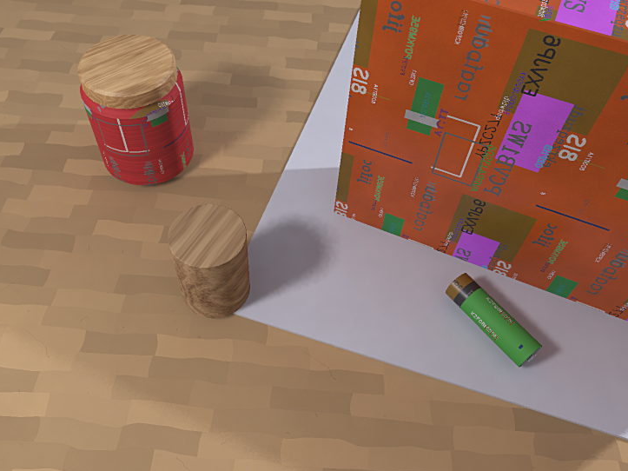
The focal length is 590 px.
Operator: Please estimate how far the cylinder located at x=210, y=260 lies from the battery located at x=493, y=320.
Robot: about 7.6 inches
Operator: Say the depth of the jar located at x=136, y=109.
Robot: about 16.3 inches
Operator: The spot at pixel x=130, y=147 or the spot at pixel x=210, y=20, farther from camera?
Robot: the spot at pixel x=210, y=20
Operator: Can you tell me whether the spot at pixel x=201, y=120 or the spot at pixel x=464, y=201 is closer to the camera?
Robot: the spot at pixel x=464, y=201
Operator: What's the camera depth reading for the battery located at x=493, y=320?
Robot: about 15.8 inches
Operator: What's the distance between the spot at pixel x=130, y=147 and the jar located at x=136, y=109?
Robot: about 1.4 inches
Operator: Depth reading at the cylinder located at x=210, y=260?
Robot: about 14.2 inches
